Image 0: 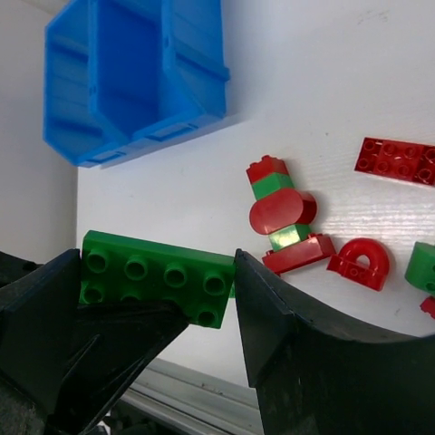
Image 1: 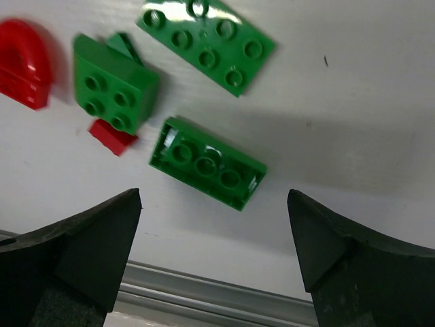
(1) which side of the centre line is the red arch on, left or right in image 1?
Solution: left
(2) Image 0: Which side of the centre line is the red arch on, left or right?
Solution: right
